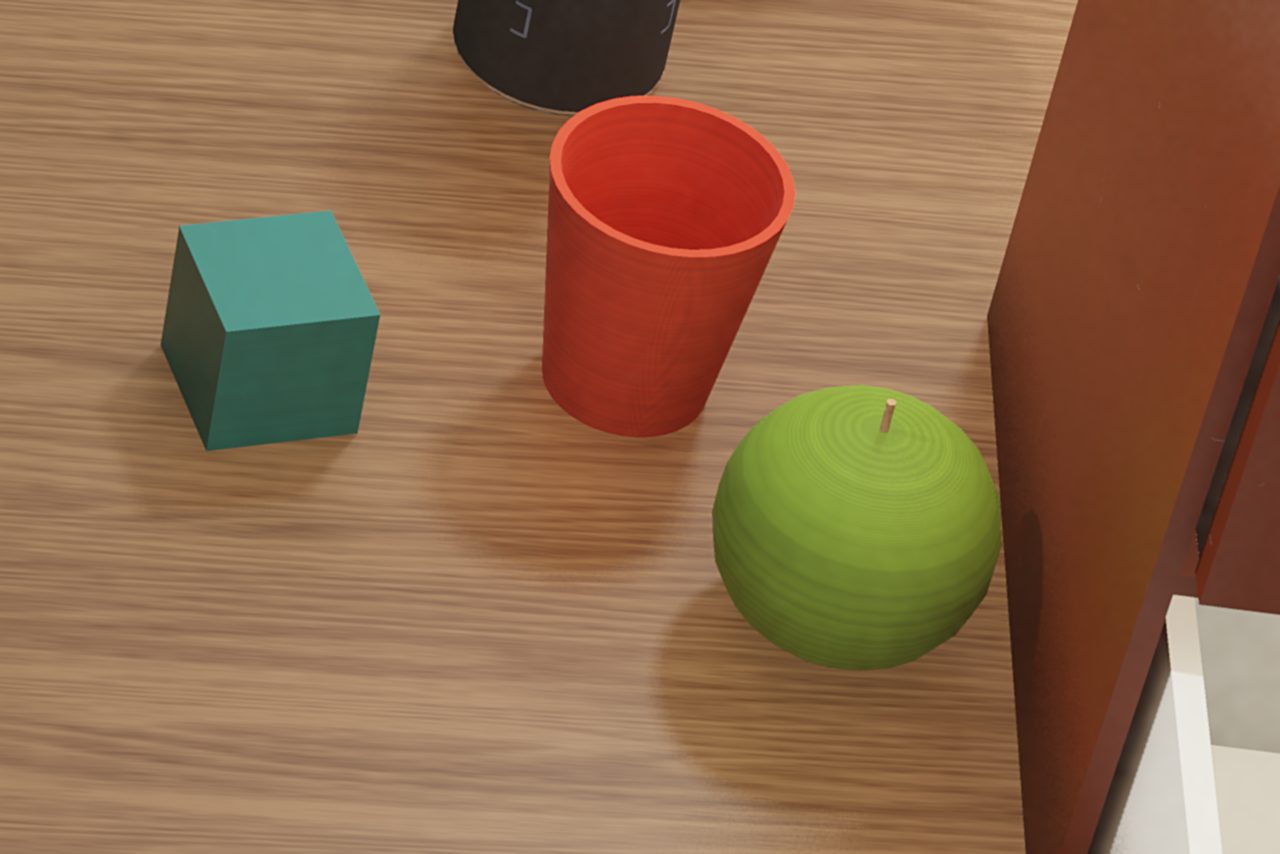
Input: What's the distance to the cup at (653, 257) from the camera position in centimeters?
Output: 152
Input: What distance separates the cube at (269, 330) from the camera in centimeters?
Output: 152
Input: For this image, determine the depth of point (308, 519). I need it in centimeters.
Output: 153
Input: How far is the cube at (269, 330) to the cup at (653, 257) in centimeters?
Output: 11
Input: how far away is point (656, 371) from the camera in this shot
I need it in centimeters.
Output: 156
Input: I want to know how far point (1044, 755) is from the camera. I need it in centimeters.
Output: 148
